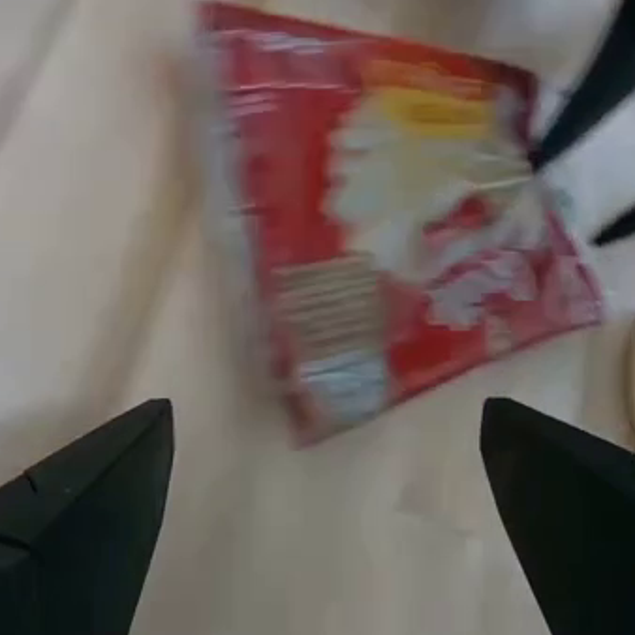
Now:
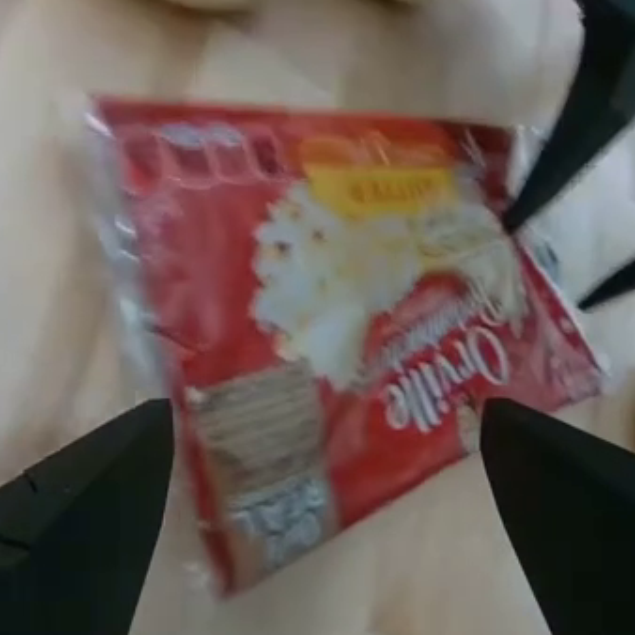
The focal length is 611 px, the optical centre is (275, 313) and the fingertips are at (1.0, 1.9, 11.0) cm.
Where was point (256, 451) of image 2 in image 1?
[326, 326]
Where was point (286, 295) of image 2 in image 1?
[353, 196]
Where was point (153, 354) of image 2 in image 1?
[245, 232]
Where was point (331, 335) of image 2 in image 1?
[390, 236]
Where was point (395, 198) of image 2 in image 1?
[444, 122]
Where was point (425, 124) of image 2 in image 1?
[469, 60]
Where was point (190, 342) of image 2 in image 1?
[274, 227]
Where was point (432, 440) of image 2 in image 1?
[467, 340]
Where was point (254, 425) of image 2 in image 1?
[325, 304]
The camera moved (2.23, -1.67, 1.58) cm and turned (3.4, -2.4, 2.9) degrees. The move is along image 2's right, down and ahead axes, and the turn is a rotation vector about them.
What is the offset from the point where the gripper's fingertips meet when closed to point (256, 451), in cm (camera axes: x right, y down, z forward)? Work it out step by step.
Match in image 1: (326, 326)
Lens distortion: small
Without the rotation = (326, 326) rotated by (-3.4, 2.4, -2.9) degrees = (354, 359)
Shift in x = 354 - 256 = 98 px
Pixels from centre = 354 - 275 = 79 px
Depth = (focal length · move right - pixels from centre · move ahead) / shift = (611 · 2.23 - 79 · 1.58) / 98 = (1362.53 - 124.82) / 98 = 1237.71 / 98 = 12.6 cm
Right of the camera = (x - centre x) · depth / focal length = (256 - 275) · 12.6 / 611 = -0.4 cm
Down from the camera = (y - centre y) · depth / focal length = (451 - 313) · 12.6 / 611 = 2.8 cm
From the fingertips = (right, down, depth) - fingertips = (-0.4, 2.8, 12.6) - (1.0, 1.9, 11.0) = (-1.4, 0.9, 1.6) cm
Would the fingertips close on that exact spot? maybe
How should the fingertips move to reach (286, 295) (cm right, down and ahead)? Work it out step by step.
Match in image 1: (353, 196)
Lens distortion: small
Without the rotation = (353, 196) rotated by (-3.4, 2.4, -2.9) degrees = (373, 228)
Shift in x = 373 - 286 = 87 px
Pixels from centre = 373 - 275 = 98 px
Depth = (focal length · move right - pixels from centre · move ahead) / shift = (611 · 2.23 - 98 · 1.58) / 87 = (1362.53 - 154.84) / 87 = 1207.69 / 87 = 13.9 cm
Right of the camera = (x - centre x) · depth / focal length = (286 - 275) · 13.9 / 611 = 0.3 cm
Down from the camera = (y - centre y) · depth / focal length = (295 - 313) · 13.9 / 611 = -0.4 cm
From the fingertips = (right, down, depth) - fingertips = (0.3, -0.4, 13.9) - (1.0, 1.9, 11.0) = (-0.7, -2.3, 2.9) cm
Would the fingertips close on that exact spot? no
